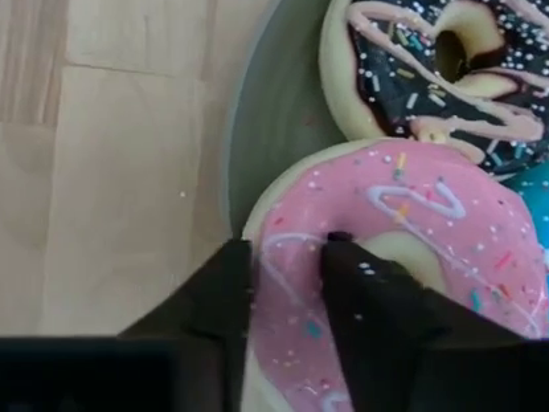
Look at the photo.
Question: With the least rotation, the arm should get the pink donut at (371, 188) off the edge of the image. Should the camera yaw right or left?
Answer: Left

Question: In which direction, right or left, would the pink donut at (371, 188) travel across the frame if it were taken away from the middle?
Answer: Right

